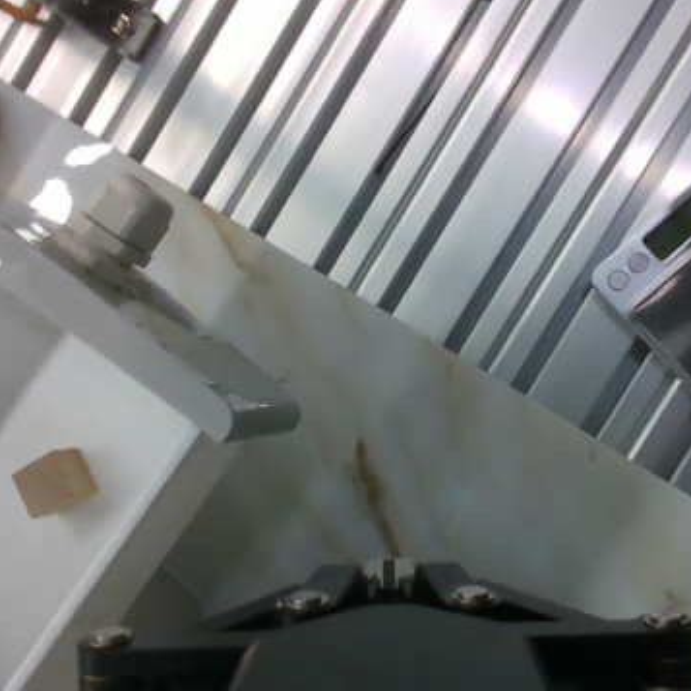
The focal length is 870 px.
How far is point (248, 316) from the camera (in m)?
0.461
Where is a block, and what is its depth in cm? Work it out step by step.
Position in the image: (53, 480)
Opposite edges: (41, 456), (67, 508)
Span in the image = sqrt((67 - 41)**2 + (508 - 456)**2) = 58 px
Physical span ~ 2.2 cm
Distance from the camera = focal length * physical span / span in the image = 870 * 2.2 / 58 = 33.0 cm
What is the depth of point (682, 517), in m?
0.425
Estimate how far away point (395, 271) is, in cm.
45.3
